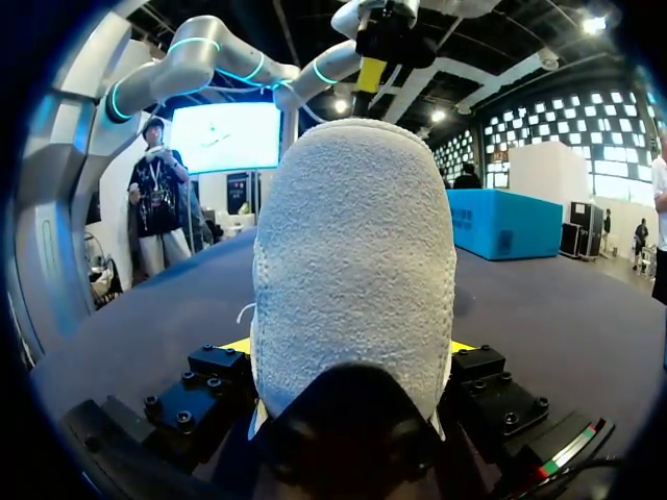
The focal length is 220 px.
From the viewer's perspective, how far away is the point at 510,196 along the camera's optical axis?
1.106 ft

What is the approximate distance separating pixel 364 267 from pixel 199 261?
440mm

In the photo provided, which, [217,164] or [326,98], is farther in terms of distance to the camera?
[326,98]

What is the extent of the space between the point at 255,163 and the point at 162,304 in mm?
1798

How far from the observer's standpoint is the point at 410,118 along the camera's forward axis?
5.878 metres

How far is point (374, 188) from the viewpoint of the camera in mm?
57

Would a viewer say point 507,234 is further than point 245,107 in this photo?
No

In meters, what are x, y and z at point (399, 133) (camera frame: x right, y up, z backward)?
(0.017, 0.041, -0.065)

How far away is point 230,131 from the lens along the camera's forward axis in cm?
148.0

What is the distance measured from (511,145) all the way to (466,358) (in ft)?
21.513

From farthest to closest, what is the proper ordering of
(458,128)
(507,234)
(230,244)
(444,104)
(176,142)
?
(458,128), (444,104), (176,142), (230,244), (507,234)

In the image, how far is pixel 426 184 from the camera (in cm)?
6.1

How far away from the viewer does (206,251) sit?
17.92 inches

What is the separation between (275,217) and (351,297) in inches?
1.24

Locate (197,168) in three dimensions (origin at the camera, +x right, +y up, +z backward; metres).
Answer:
(-1.285, 0.752, -1.443)

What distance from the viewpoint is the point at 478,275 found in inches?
11.77

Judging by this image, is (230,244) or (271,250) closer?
(271,250)

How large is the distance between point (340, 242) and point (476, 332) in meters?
0.171

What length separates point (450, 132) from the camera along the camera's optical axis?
5840 mm

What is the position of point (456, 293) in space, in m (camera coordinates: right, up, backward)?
(0.134, -0.046, -0.244)

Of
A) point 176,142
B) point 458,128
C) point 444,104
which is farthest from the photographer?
point 458,128

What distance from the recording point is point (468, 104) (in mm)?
4477

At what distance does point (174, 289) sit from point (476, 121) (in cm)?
769.4
